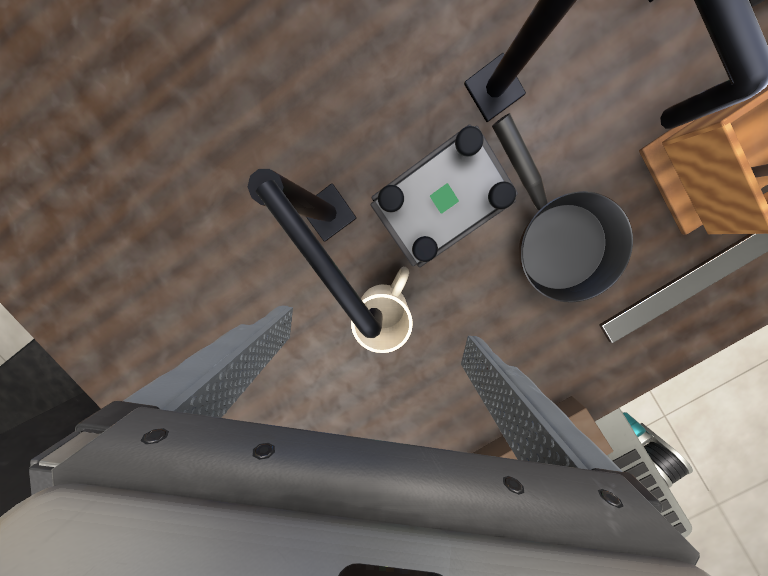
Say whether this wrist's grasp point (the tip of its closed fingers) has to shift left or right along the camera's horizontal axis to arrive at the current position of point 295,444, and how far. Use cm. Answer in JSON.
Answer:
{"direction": "left", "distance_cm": 1.7}

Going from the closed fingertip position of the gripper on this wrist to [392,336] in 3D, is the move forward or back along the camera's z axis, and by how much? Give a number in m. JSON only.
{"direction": "forward", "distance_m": 0.180}

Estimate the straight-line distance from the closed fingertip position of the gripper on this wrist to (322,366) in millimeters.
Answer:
276

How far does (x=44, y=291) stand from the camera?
1.420 feet

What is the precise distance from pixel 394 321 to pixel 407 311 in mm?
91

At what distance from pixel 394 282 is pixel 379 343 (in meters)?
0.089

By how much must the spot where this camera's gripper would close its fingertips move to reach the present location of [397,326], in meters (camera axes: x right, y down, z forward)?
(0.024, 0.021, 0.205)

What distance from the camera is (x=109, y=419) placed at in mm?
75

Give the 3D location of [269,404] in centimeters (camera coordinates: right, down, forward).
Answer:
(-19.1, 19.4, 46.1)

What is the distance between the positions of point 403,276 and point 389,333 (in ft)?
0.326

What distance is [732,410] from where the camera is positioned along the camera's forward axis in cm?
128.9

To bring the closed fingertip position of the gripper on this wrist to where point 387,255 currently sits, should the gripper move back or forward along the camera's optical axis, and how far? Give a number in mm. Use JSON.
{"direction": "forward", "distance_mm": 208}

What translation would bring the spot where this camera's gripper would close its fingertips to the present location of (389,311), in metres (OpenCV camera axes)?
(0.012, 0.000, 0.217)

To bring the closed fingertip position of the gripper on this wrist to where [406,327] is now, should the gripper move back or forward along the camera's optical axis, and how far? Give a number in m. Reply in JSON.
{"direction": "forward", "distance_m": 0.157}

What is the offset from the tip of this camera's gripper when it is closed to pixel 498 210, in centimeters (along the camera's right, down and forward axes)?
(12.1, -11.5, 7.9)

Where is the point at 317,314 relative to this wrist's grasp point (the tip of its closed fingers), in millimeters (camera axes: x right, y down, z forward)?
(-100, 5, 227)

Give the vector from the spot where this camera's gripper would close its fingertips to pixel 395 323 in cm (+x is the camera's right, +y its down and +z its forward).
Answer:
(2.1, 1.9, 22.1)

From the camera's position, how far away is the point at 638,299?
419 mm

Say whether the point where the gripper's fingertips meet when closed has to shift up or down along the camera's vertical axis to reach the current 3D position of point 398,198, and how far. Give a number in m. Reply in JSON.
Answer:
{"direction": "up", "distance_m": 0.122}

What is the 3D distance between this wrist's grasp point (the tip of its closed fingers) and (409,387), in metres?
0.280
